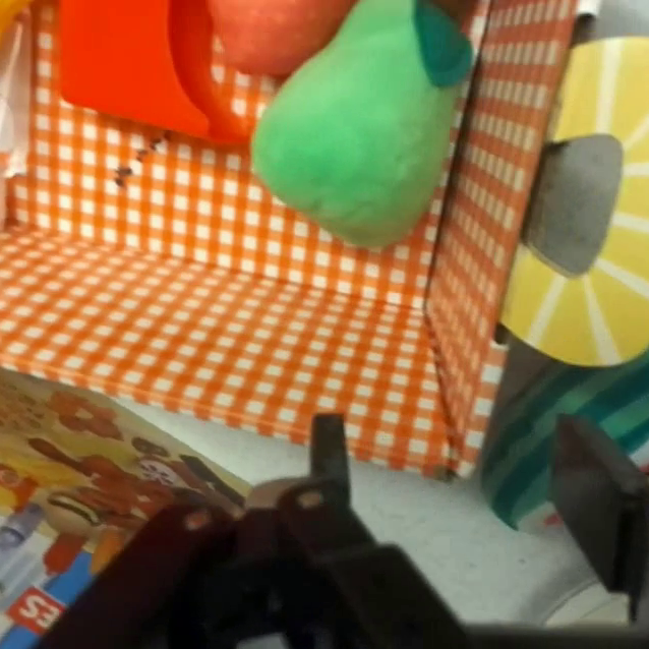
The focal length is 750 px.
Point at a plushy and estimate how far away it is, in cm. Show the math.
Location: (359, 133)
Edges: (302, 65), (447, 160)
Span in the image = √((447 − 302)² + (160 − 65)²) = 173 px
Real span ≈ 5.6 cm
Distance = focal length × real span ÷ span in the image = 750 × 5.6 ÷ 173 = 24.3 cm
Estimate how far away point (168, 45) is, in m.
0.270
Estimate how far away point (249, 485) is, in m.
0.364
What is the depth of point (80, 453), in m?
0.322
